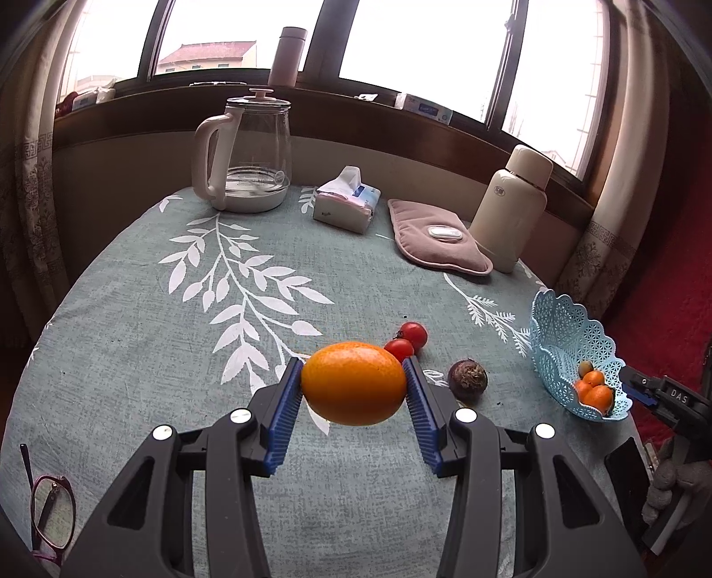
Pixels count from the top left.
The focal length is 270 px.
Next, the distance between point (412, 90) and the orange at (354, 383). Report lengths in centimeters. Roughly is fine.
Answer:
It comes to 83 centimeters.
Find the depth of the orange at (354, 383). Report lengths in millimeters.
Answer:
Its depth is about 99 millimeters.
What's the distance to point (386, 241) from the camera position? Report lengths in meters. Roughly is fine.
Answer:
About 0.44 meters from the camera.
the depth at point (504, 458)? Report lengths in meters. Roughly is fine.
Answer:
Maybe 0.06 meters.
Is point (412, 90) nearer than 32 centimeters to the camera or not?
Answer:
No
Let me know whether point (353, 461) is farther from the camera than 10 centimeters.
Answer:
Yes
